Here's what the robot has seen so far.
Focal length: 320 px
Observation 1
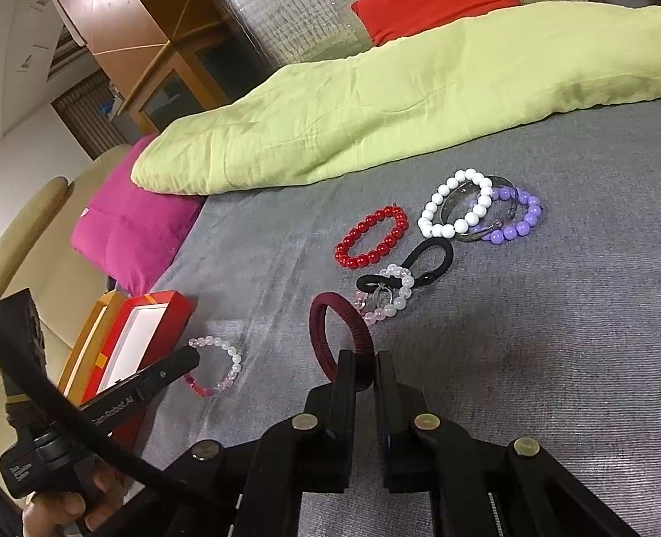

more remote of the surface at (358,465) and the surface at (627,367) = surface at (358,465)
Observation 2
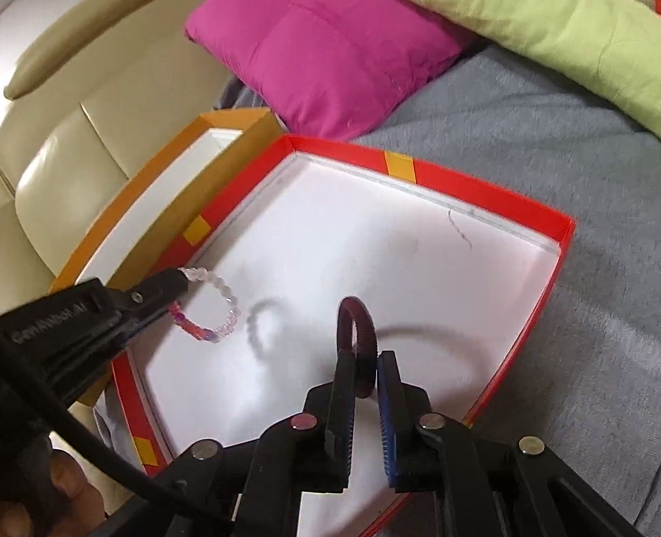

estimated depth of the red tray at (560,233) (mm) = 139
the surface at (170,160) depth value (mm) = 400
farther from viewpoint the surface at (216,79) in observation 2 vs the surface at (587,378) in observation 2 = surface at (216,79) in observation 2
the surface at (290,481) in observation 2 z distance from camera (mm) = 54
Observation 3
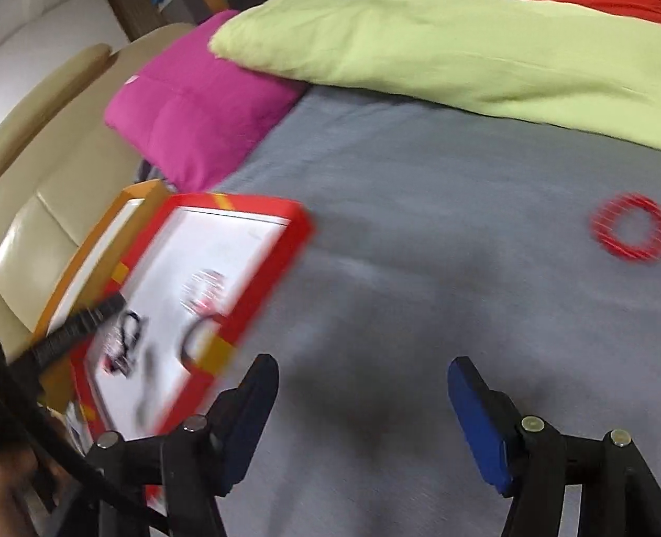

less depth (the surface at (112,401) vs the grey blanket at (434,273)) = grey blanket at (434,273)
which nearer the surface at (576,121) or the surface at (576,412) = surface at (576,412)
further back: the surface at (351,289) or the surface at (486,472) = surface at (351,289)
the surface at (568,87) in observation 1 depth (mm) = 209
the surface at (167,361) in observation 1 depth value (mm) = 207
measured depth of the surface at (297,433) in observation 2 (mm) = 70
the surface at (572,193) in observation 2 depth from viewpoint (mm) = 176
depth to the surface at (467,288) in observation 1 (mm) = 182
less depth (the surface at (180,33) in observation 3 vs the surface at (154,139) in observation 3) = surface at (154,139) in observation 3
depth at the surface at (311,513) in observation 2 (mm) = 125
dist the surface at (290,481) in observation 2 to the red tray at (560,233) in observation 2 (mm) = 168
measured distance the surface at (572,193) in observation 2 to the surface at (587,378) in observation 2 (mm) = 133
